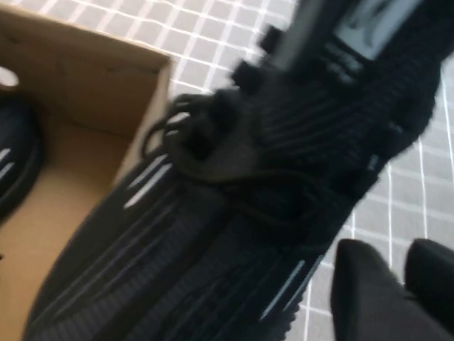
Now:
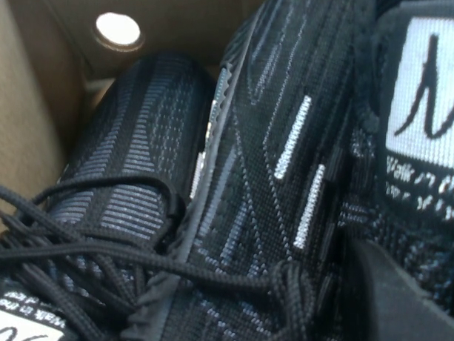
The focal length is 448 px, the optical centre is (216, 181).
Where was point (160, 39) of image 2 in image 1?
[23, 88]
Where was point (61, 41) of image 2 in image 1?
out of view
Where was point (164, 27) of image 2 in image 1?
[26, 83]
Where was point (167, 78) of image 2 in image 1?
[10, 109]
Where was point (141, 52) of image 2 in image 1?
[12, 91]
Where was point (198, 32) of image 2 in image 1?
[44, 92]
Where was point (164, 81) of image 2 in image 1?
[8, 109]
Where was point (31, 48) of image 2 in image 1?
out of view
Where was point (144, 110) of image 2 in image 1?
out of view
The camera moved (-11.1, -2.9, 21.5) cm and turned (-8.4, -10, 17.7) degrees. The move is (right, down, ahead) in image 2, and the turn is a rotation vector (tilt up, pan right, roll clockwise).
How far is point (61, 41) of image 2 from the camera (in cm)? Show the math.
Match in image 1: out of view, so can't triangulate
Depth by eye: about 25.2 cm
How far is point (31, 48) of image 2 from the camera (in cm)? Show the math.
Match in image 1: out of view, so can't triangulate
Depth by eye: about 22.4 cm
